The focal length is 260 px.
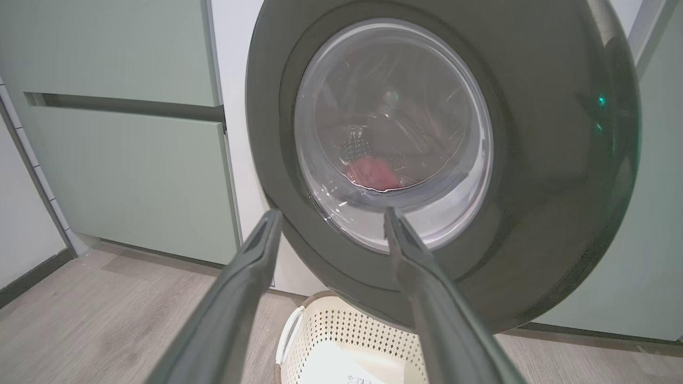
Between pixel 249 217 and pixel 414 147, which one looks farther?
pixel 249 217

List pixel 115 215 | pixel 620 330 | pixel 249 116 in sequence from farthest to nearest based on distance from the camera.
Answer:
pixel 115 215 → pixel 620 330 → pixel 249 116

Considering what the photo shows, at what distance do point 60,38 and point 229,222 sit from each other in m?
0.483

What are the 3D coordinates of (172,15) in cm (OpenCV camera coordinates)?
(-26.7, -26.8, 40.8)

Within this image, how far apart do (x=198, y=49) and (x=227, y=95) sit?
82 mm

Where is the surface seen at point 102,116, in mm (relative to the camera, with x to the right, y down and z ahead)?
(-503, -142, 539)

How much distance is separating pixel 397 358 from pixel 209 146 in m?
0.591

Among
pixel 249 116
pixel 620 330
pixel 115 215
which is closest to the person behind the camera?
pixel 249 116

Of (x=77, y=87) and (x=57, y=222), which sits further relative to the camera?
(x=57, y=222)

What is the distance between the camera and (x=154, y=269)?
2.688ft

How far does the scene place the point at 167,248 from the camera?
713mm

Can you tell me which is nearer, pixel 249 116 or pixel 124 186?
pixel 249 116

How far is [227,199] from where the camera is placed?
0.580m

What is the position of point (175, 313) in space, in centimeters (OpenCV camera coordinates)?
(-43.7, 34.7, 68.5)

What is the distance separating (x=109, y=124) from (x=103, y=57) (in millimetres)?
140

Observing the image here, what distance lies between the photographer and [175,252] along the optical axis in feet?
2.335

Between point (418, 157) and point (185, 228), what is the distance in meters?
0.579

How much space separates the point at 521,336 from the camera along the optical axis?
636 mm

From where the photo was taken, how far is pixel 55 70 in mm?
507

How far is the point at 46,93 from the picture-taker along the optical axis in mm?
545

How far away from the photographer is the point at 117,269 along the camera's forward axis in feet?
2.669

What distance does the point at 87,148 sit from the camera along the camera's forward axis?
0.595 m

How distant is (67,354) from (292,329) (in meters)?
0.570
